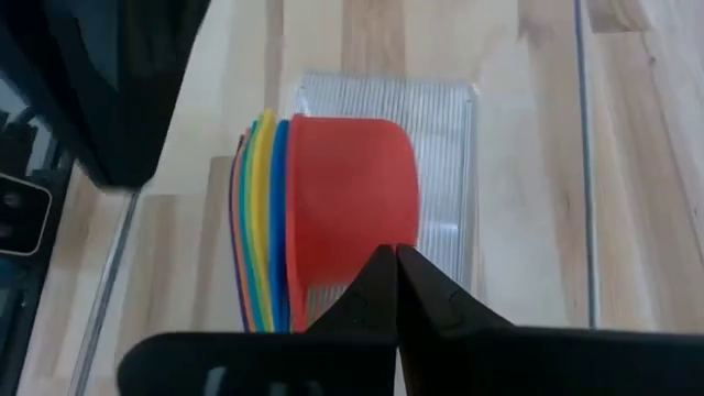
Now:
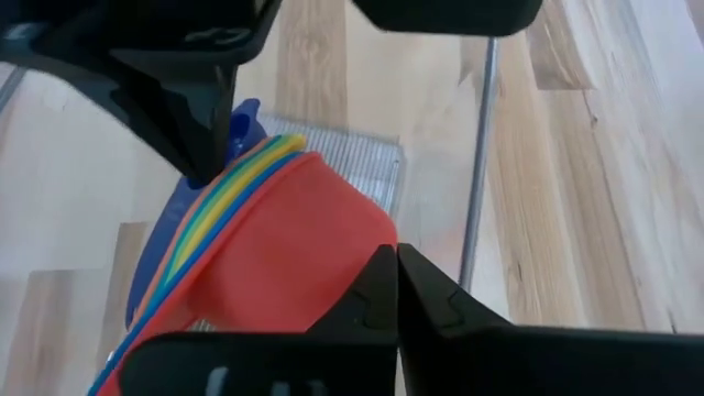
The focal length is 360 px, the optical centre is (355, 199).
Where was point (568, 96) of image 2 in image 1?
[624, 38]
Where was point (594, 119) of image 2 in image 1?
[652, 59]
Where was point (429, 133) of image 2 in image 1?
[483, 76]
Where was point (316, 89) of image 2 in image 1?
[377, 40]
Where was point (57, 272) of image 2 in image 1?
[163, 196]
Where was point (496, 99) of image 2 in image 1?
[549, 43]
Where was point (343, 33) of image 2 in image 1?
out of view
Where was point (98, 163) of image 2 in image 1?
[191, 108]
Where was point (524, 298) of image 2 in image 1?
[576, 225]
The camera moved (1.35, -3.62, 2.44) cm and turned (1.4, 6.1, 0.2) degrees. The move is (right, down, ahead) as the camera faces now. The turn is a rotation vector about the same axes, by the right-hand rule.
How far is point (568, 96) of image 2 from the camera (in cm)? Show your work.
Match in image 1: (624, 38)
Lens distortion: small
Corrected for the turn = (624, 38) rotated by (-1.4, -6.1, -0.2) degrees = (566, 58)
Shift in y = 58 - 96 = -38 px
Pixels from centre = 58 - 199 = -141 px
Depth = (focal length × move down - pixels from centre × move ahead) / shift = (360 × (-3.62) - (-141) × 2.44) / (-38) = (-1303.2 - (-344.04)) / (-38) = -959.16 / (-38) = 25.2 cm
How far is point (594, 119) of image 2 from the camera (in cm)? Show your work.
Match in image 1: (652, 59)
Lens distortion: small
Corrected for the turn = (652, 59) rotated by (-1.4, -6.1, -0.2) degrees = (590, 78)
Shift in y = 78 - 119 = -41 px
Pixels from centre = 78 - 199 = -121 px
Depth = (focal length × move down - pixels from centre × move ahead) / shift = (360 × (-3.62) - (-121) × 2.44) / (-41) = (-1303.2 - (-295.24)) / (-41) = -1007.96 / (-41) = 24.6 cm
